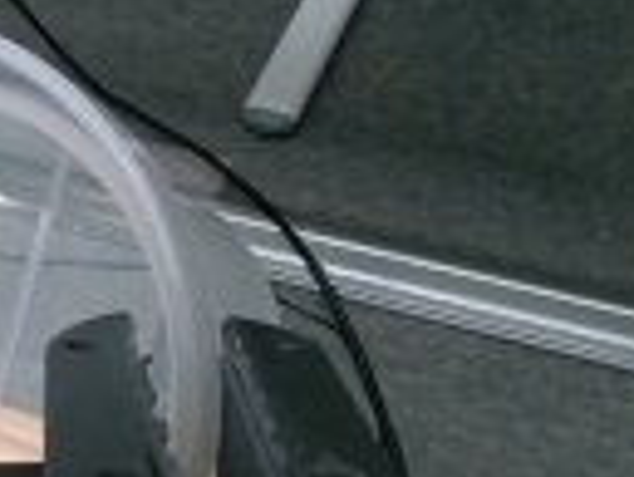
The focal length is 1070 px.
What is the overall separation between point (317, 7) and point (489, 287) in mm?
476

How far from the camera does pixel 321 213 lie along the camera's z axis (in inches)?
50.55

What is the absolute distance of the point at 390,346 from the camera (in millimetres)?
1179

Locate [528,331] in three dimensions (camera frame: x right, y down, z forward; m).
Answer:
(0.217, 0.102, 1.201)

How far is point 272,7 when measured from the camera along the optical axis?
152.8cm

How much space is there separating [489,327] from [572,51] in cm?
46.5

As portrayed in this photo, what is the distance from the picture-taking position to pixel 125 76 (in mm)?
1420

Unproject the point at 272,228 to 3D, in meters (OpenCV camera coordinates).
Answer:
(-0.055, -0.010, 1.260)

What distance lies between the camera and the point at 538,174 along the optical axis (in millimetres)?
1348

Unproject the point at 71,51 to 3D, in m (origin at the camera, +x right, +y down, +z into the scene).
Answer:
(-0.336, -0.256, 1.450)

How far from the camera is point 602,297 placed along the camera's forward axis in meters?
1.233

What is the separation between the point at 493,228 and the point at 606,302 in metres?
0.146

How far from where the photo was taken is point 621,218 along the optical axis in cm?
130.9

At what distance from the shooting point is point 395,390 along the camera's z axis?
45.03 inches

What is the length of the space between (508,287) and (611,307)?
10.6 centimetres

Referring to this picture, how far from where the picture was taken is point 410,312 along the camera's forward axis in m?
1.208
